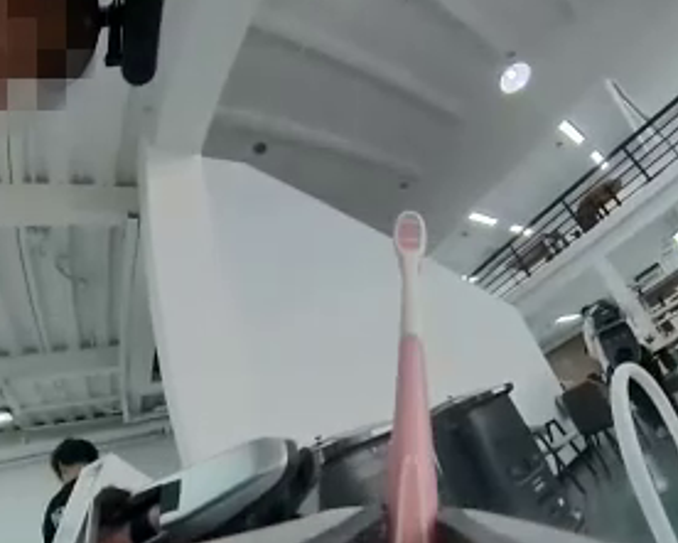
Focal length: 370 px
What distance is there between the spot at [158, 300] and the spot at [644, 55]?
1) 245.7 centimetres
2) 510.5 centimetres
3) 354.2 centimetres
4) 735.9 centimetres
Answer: 4) 735.9 centimetres
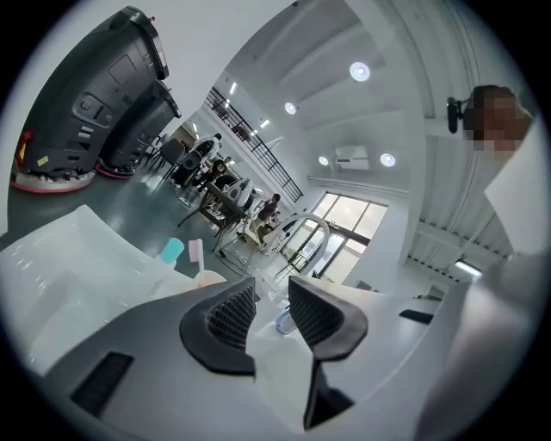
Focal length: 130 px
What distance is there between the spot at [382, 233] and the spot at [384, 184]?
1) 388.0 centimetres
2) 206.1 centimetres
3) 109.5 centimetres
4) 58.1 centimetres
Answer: 2) 206.1 centimetres
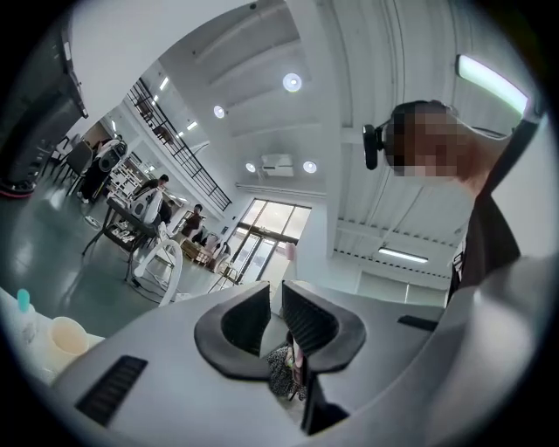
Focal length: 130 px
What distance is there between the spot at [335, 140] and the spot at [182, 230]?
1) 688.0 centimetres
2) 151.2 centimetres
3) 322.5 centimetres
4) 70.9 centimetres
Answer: 3) 322.5 centimetres
